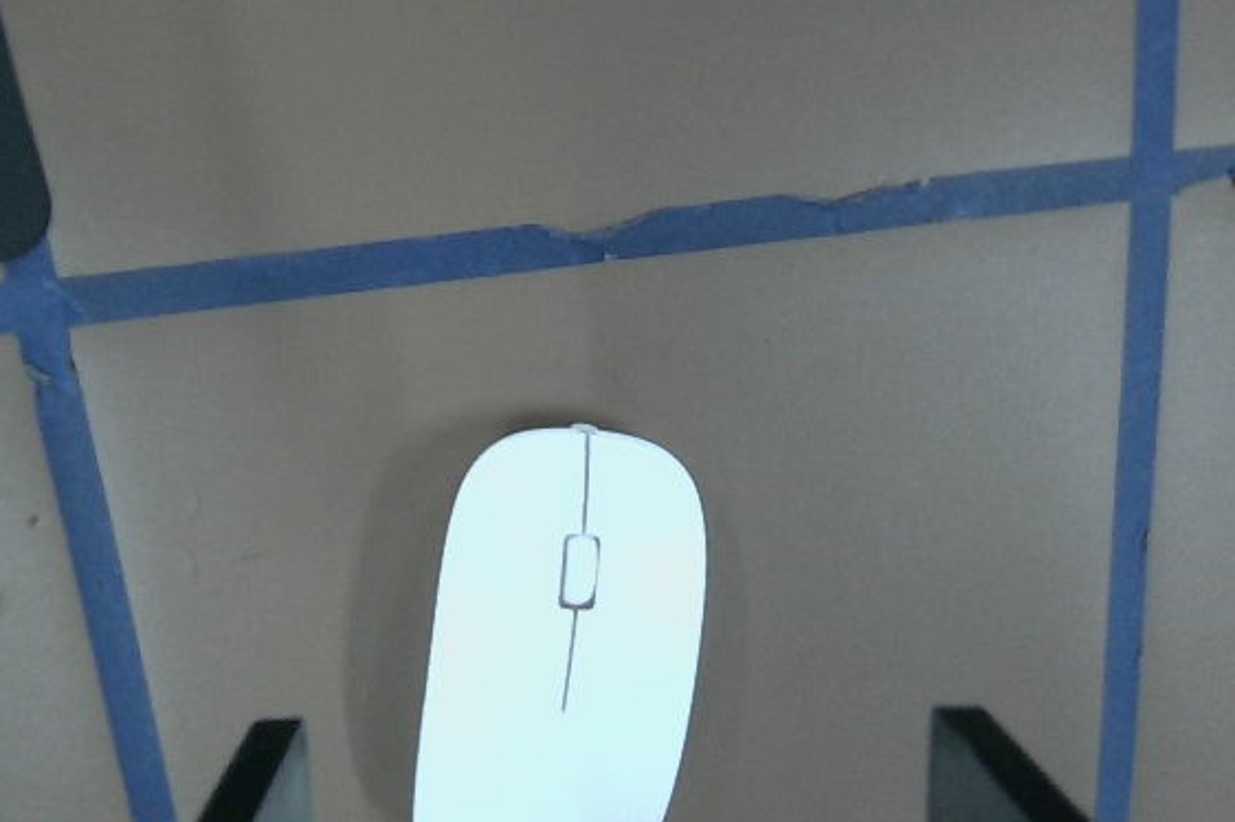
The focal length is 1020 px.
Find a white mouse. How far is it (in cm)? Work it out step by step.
Pixel: (568, 609)
Edge pixels: (431, 641), (695, 674)
Span in pixels = sqrt((695 - 431)^2 + (674 - 641)^2) = 266 px
Physical span: about 5.7 cm
Distance = focal length * physical span / span in pixels = 1020 * 5.7 / 266 = 21.9 cm
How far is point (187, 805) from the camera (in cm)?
23.8
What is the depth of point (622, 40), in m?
0.205
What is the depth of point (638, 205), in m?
0.213
